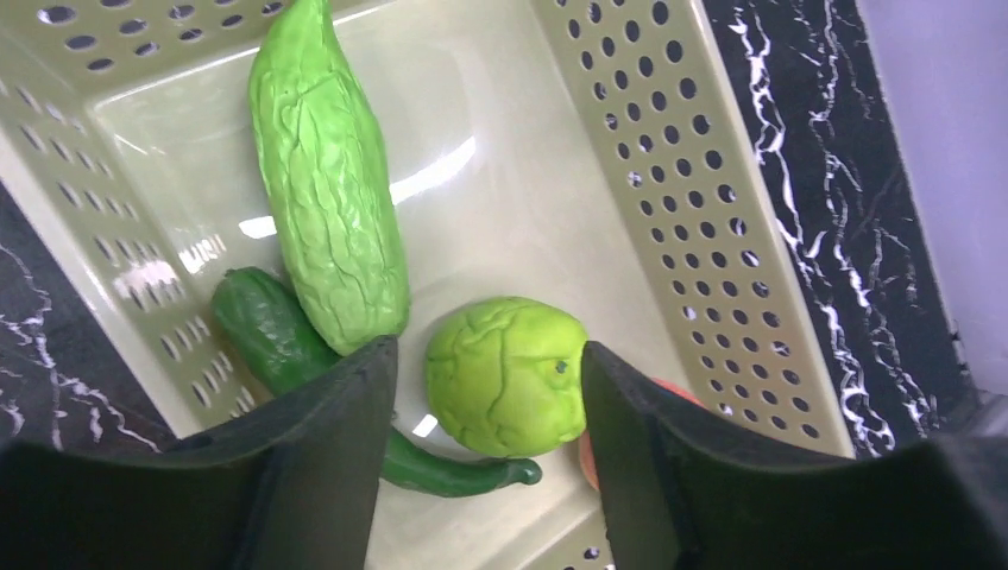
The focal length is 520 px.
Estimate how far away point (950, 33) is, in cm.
34.4
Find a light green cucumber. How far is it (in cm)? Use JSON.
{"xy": [328, 190], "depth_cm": 16.9}
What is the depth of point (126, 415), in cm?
19.1
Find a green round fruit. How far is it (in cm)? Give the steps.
Pixel: (504, 374)
Opposite edges: (503, 457), (507, 296)
Span in the image = sqrt((507 - 503)^2 + (457 - 296)^2) = 161 px
True span ≈ 6.1 cm
Depth = focal length * true span / span in the image = 520 * 6.1 / 161 = 19.7 cm
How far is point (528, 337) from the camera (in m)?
0.186
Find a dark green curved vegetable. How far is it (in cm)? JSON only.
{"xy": [268, 334], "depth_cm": 17.9}
